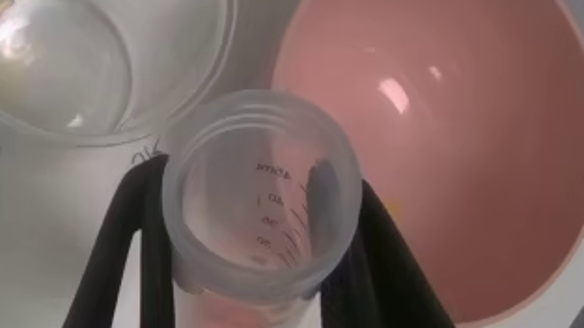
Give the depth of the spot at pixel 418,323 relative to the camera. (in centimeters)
8.8
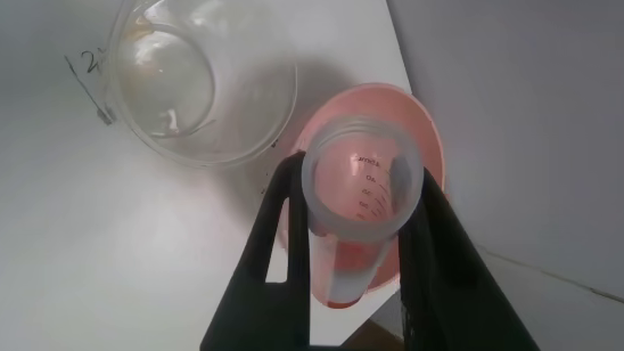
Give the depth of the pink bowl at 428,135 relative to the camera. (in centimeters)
28.9
